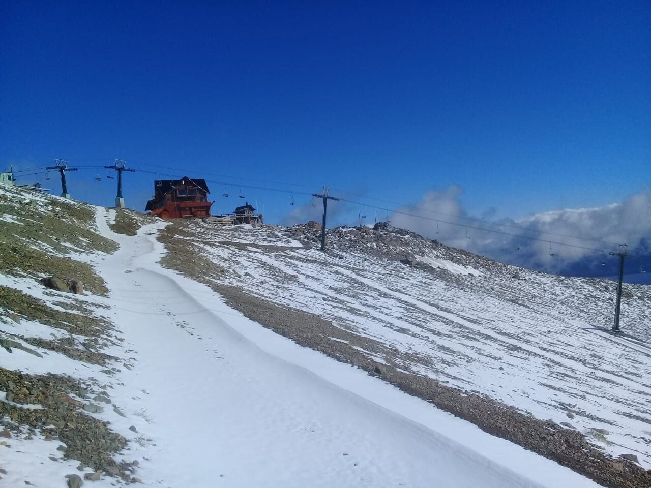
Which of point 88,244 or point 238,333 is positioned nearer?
point 238,333

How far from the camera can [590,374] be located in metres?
23.3

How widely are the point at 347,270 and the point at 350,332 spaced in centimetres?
2193

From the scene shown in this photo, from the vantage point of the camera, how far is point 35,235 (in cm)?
2234

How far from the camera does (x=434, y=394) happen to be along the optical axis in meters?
11.9

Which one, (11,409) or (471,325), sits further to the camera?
(471,325)

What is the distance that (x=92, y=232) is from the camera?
31938mm

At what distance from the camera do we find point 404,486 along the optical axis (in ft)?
24.9

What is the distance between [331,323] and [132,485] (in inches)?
556

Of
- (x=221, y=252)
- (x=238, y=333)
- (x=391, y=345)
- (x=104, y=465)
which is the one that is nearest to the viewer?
(x=104, y=465)

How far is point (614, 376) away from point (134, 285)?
26889 millimetres

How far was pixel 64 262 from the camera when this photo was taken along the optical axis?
1872cm

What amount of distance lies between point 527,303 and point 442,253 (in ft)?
50.1

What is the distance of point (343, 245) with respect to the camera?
56.2 m

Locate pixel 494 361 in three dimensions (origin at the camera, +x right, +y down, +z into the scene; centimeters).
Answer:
(817, 568, 2031)

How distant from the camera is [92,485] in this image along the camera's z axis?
5582 millimetres

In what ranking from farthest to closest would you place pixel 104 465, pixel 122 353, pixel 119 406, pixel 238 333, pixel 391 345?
pixel 391 345 > pixel 238 333 > pixel 122 353 > pixel 119 406 > pixel 104 465

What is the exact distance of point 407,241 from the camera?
61250 mm

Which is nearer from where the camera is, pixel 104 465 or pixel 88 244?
pixel 104 465

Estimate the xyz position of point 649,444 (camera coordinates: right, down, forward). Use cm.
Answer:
(982, 607, 1269)

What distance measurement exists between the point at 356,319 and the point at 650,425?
41.8ft

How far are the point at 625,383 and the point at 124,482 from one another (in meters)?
26.6

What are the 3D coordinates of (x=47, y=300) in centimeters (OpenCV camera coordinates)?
(-840, 171, 1264)
